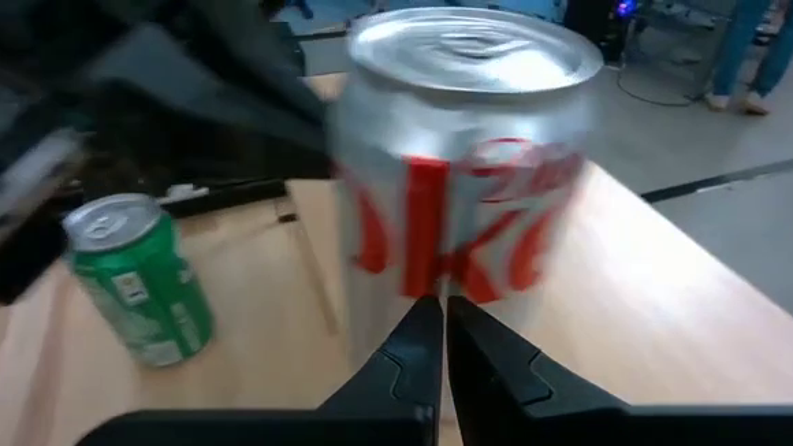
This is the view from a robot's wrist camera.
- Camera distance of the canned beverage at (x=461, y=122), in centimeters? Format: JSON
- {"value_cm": 10.3}
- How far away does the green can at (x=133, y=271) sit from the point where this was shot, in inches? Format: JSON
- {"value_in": 10.5}
